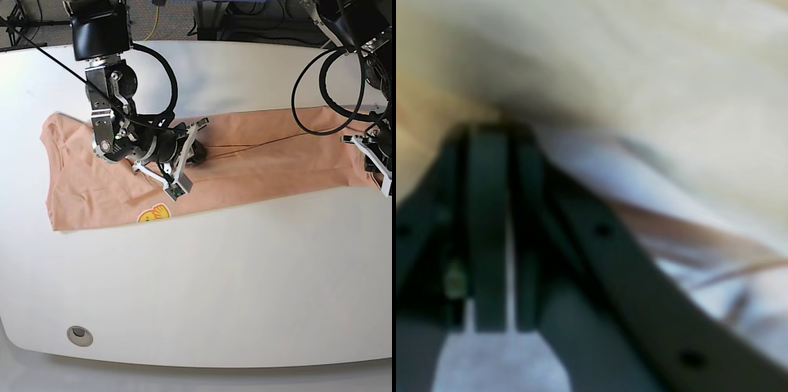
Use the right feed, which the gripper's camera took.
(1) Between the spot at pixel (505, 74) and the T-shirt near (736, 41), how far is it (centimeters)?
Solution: about 5.3cm
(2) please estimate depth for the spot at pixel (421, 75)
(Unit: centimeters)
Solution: about 12.2cm
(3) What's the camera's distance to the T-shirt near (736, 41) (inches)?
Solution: about 4.6in
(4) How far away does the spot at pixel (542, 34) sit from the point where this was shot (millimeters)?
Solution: about 116mm
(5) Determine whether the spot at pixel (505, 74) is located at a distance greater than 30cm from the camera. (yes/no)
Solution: no
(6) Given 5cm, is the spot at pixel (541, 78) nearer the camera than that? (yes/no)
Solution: no
